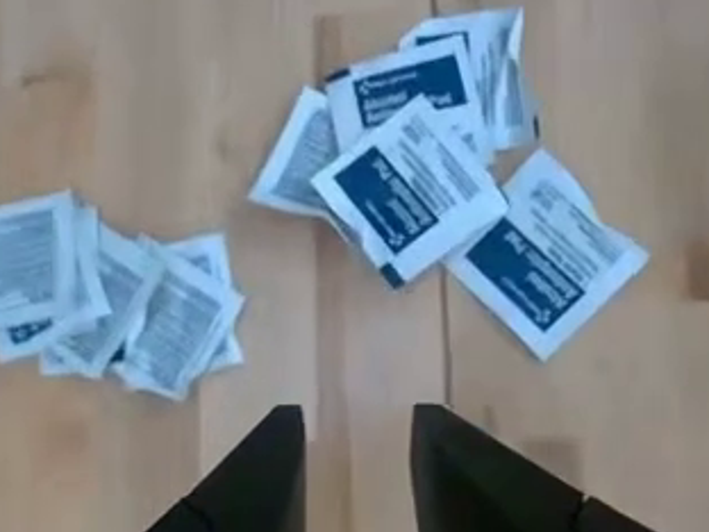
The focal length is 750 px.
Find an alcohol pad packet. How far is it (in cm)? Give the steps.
Position in the image: (410, 194)
Edge pixels: (366, 137), (455, 249)
Size in the image = sqrt((455 - 366)^2 + (249 - 137)^2) = 143 px
Actual size ≈ 5.1 cm
Depth = focal length * actual size / size in the image = 750 * 5.1 / 143 = 26.7 cm
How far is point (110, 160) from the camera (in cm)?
28.9
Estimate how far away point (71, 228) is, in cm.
28.5
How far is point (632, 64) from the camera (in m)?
0.25
